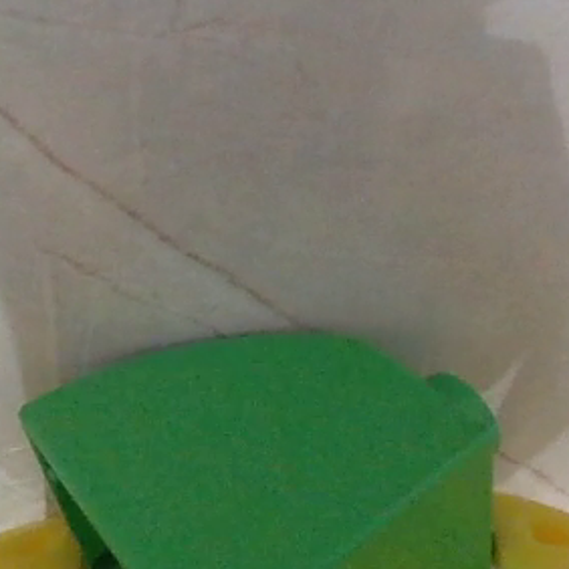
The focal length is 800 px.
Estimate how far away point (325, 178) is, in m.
0.069
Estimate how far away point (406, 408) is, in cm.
7.0
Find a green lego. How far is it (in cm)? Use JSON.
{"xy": [271, 495], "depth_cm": 6.5}
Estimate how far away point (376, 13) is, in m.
0.061
